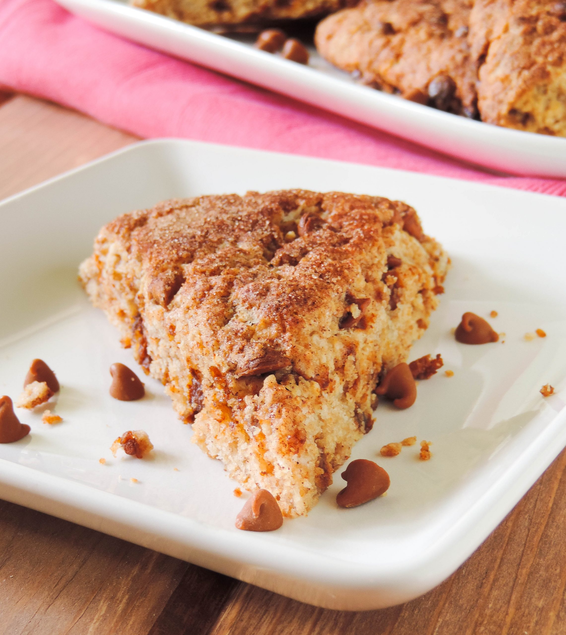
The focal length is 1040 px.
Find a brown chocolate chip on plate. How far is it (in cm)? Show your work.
Location: (363, 483)
Endpoints: (338, 504), (382, 467)
Size in the image = sqrt((382 - 338)^2 + (504 - 467)^2) = 57 px
True size ≈ 1.1 cm
Depth = focal length * true size / size in the image = 1040 * 1.1 / 57 = 20.1 cm
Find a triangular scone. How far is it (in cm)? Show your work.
Location: (270, 319)
Endpoints: (80, 271), (405, 357)
Size in the image = sqrt((405 - 80)^2 + (357 - 271)^2) = 336 px
True size ≈ 7.2 cm
Depth = focal length * true size / size in the image = 1040 * 7.2 / 336 = 22.3 cm
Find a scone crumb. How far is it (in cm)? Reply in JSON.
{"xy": [133, 444], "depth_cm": 21.5}
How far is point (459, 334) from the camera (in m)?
0.237
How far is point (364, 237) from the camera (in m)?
0.228
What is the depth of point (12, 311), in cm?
26.3
